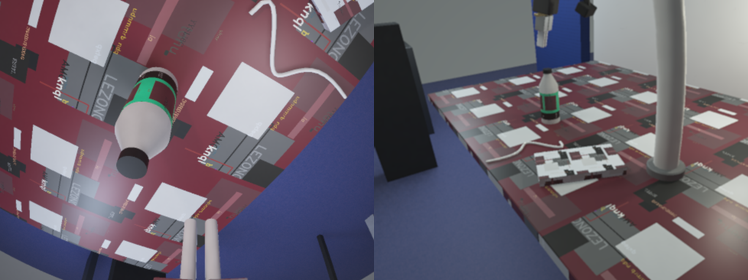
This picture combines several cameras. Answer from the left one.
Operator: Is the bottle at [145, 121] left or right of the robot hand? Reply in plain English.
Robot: The lateral correction needed for the bottle at [145, 121] is to the left.
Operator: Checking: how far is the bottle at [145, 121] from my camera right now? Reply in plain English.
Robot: The z-distance from the camera to the bottle at [145, 121] is 253 mm.
